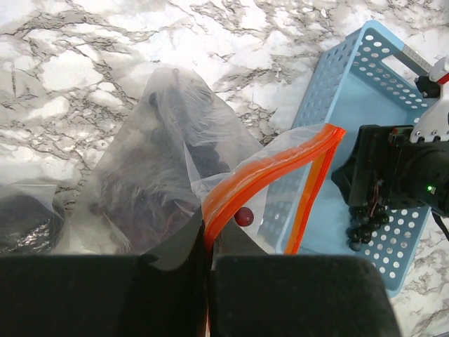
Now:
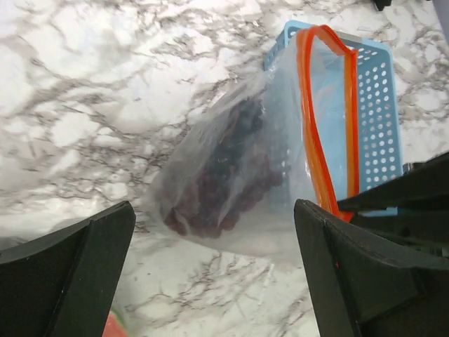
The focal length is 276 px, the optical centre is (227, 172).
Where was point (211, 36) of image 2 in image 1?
[267, 12]
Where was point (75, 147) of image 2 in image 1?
[66, 95]
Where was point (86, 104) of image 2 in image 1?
[94, 48]
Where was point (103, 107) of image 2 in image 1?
[113, 58]
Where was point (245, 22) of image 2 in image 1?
[313, 8]
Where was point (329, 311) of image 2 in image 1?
on the gripper
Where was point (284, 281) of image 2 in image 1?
hidden
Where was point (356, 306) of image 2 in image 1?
on the gripper
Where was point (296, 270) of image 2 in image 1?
hidden
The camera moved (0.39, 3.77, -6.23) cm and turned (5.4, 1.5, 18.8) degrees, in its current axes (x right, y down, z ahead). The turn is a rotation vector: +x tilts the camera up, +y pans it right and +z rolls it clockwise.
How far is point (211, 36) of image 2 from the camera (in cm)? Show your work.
In image 1: (267, 12)
Lens distortion: small
With the camera's turn undone = (267, 12) rotated by (-5.4, -1.5, -18.8) degrees = (211, 42)
Parallax in y = 42 - 36 = 6 px, too small to triangulate
Depth ≈ 44.0 cm
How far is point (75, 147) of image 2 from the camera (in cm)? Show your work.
In image 1: (66, 95)
Lens distortion: small
With the camera's turn undone = (66, 95) rotated by (-5.4, -1.5, -18.8) degrees = (46, 178)
Parallax in y = 178 - 147 = 31 px
Pixels from centre = 178 - 172 = 6 px
Depth = (focal length · move down - pixels from centre · move ahead) / parallax = (276 · 3.77 - 6 · (-6.23)) / 31 = (1040.52 - (-37.38)) / 31 = 1077.9 / 31 = 34.8 cm
